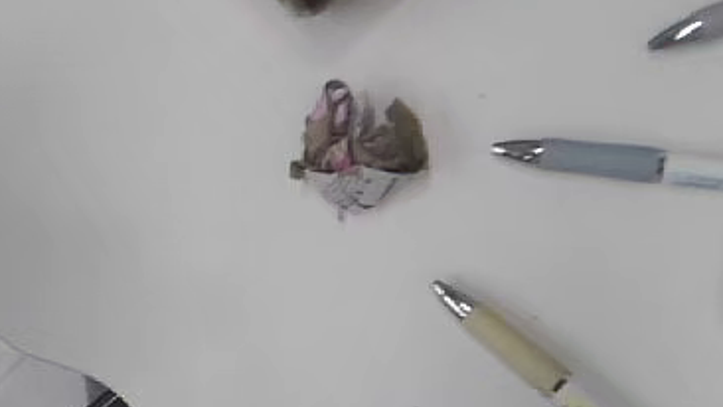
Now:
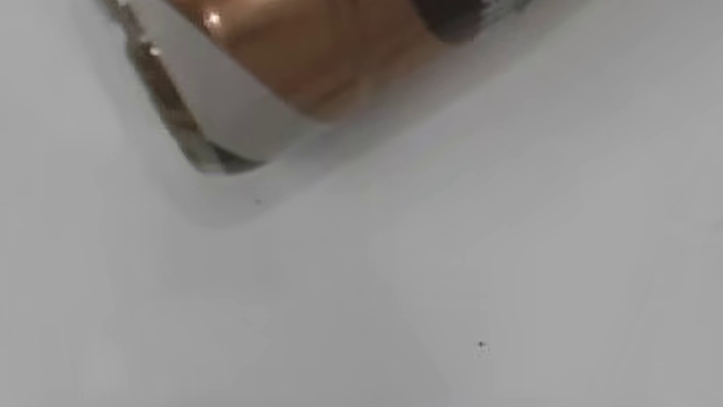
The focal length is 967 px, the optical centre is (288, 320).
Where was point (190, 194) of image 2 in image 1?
[311, 58]
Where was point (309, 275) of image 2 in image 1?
[380, 84]
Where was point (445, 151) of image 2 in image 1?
out of view
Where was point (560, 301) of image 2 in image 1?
[520, 63]
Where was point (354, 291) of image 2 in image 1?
[406, 86]
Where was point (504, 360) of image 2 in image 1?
[497, 103]
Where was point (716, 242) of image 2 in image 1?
[600, 7]
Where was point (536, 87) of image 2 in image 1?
out of view
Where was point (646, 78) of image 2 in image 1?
out of view
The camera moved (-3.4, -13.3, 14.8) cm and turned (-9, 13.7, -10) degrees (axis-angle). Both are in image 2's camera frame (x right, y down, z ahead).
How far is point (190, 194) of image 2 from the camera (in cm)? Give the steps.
Match in image 1: (311, 58)
Lens distortion: small
With the camera's turn undone = (311, 58) rotated by (9, -13.7, 10) degrees = (135, -132)
Parallax in y = -132 - 194 = -326 px
Pixels from centre = -132 - 320 = -452 px
Depth = (focal length × move down - pixels from centre × move ahead) / parallax = (967 × (-13.3) - (-452) × 14.8) / (-326) = (-12861.1 - (-6689.6)) / (-326) = -6171.5 / (-326) = 18.9 cm
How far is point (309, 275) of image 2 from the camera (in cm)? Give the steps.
Match in image 1: (380, 84)
Lens distortion: small
With the camera's turn undone = (380, 84) rotated by (9, -13.7, 10) degrees = (203, -85)
Parallax in y = -85 - 275 = -360 px
Pixels from centre = -85 - 320 = -405 px
Depth = (focal length × move down - pixels from centre × move ahead) / parallax = (967 × (-13.3) - (-405) × 14.8) / (-360) = (-12861.1 - (-5994)) / (-360) = -6867.1 / (-360) = 19.1 cm
